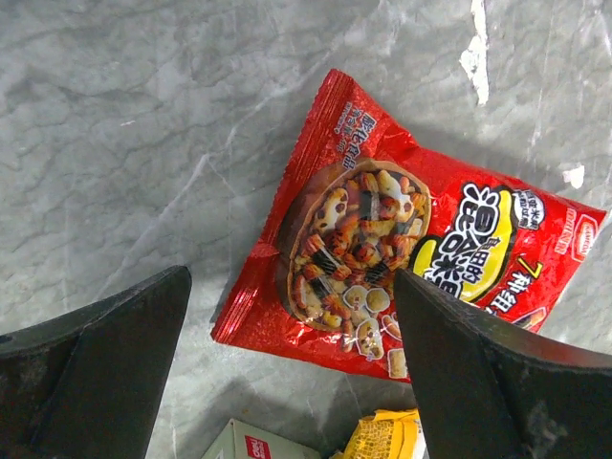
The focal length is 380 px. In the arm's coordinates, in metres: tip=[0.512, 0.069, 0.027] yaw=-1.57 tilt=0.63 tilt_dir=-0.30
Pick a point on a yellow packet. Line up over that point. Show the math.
Yellow packet: at (387, 434)
Where the gripper would land: (308, 279)
Offset right in the picture ≈ 0.038 m
Offset up in the picture ≈ -0.082 m
Picture right, in the arm's axes = (cos(yaw), sin(yaw)) = (cos(-1.57), sin(-1.57)) = (0.001, -1.000)
Picture up, in the arm's axes = (-sin(yaw), cos(yaw)) = (1.000, 0.001)
Move = offset right × picture right + offset up × picture up = 0.038 × (0.001, -1.000) + (-0.082) × (1.000, 0.001) = (-0.082, -0.038) m
Target = tip + move = (0.512, 0.069) + (-0.082, -0.038) = (0.430, 0.031) m
Distance to move = √((-0.082)² + (-0.038)²) = 0.090 m
Lined up to begin with (within 0.02 m)? 0.090 ≥ 0.02, so no
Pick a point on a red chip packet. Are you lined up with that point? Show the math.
Red chip packet: at (370, 205)
Where the gripper would land: (308, 279)
Offset right in the picture ≈ 0.019 m
Offset up in the picture ≈ 0.032 m
Picture right, in the arm's axes = (cos(yaw), sin(yaw)) = (cos(-1.57), sin(-1.57)) = (0.001, -1.000)
Picture up, in the arm's axes = (-sin(yaw), cos(yaw)) = (1.000, 0.001)
Move = offset right × picture right + offset up × picture up = 0.019 × (0.001, -1.000) + 0.032 × (1.000, 0.001) = (0.032, -0.019) m
Target = tip + move = (0.512, 0.069) + (0.032, -0.019) = (0.544, 0.050) m
Distance to move = √(0.032² + (-0.019)²) = 0.037 m
Lined up (within 0.02 m)? 0.037 ≥ 0.02, so no
